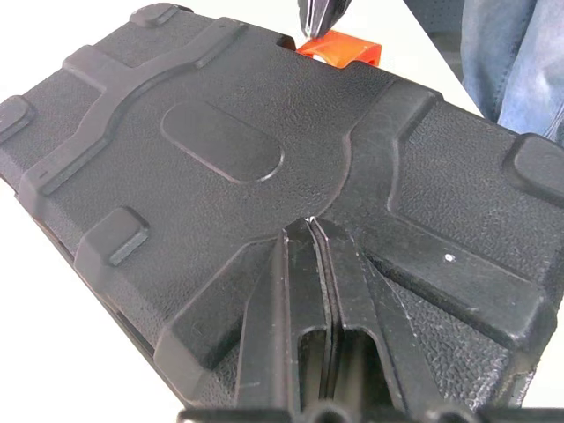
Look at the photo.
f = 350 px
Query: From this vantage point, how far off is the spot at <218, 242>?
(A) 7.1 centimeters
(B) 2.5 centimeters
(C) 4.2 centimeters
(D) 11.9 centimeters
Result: (D) 11.9 centimeters
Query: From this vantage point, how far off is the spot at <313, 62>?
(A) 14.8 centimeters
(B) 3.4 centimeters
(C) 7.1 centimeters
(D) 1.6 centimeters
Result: (A) 14.8 centimeters
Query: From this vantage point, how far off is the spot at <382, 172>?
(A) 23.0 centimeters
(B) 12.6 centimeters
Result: (B) 12.6 centimeters
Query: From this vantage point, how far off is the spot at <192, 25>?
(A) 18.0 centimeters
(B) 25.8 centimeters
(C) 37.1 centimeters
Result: (A) 18.0 centimeters
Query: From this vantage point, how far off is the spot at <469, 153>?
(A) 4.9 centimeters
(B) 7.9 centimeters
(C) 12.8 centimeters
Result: (C) 12.8 centimeters
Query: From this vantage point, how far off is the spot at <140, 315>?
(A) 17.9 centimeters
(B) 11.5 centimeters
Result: (B) 11.5 centimeters
